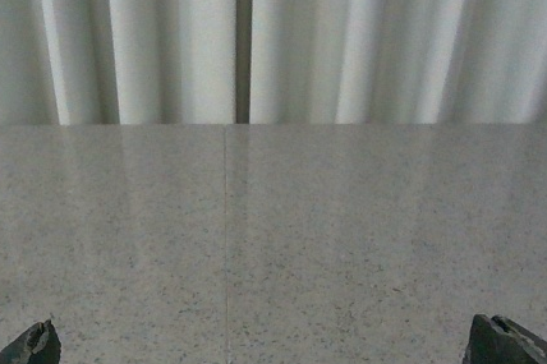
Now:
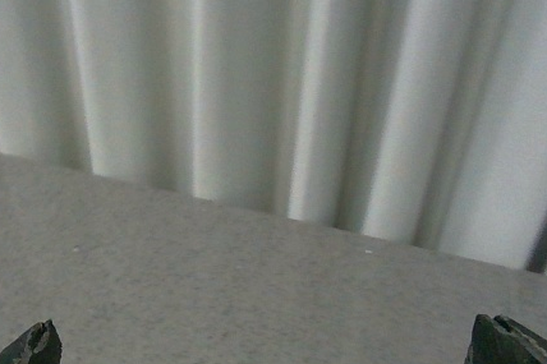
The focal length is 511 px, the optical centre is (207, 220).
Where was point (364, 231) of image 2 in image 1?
[121, 121]
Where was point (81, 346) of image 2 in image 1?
out of view
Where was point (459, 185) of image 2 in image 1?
[178, 69]
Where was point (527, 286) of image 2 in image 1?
[235, 127]
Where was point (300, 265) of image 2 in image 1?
[69, 142]
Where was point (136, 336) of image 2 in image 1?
out of view
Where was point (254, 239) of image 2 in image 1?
[30, 136]
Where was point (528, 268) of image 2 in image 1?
[238, 120]
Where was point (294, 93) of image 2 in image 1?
[38, 15]
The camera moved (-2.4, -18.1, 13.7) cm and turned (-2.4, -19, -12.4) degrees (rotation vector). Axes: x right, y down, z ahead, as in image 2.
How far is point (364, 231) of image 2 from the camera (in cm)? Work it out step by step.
Match in image 1: (121, 121)
Lens distortion: small
Corrected for the turn = (121, 121) rotated by (2.4, 19, 12.4) degrees = (317, 100)
Shift in y = 100 − 231 = -131 px
Pixels from centre = 100 − 220 = -120 px
Depth = (focal length × move down − pixels from centre × move ahead) / shift = (511 × (-18.1) − (-120) × 13.7) / (-131) = (-9249.1 − (-1644)) / (-131) = -7605.1 / (-131) = 58.1 cm
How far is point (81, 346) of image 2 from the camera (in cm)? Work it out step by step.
Match in image 1: out of view, so can't triangulate
Depth ≈ 41.9 cm
